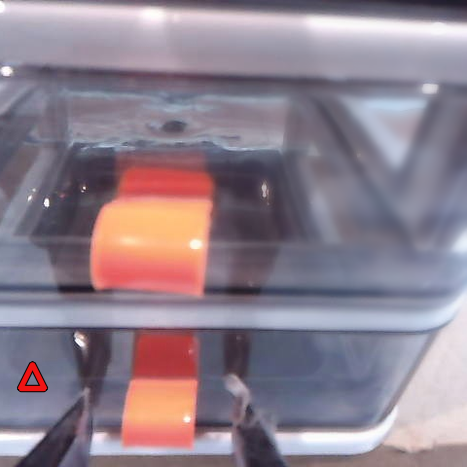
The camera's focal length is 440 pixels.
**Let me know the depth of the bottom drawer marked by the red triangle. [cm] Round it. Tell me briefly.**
The bottom drawer marked by the red triangle sits about 11 cm away.

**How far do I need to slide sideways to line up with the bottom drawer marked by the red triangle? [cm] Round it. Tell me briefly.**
I'd say 3 cm left.

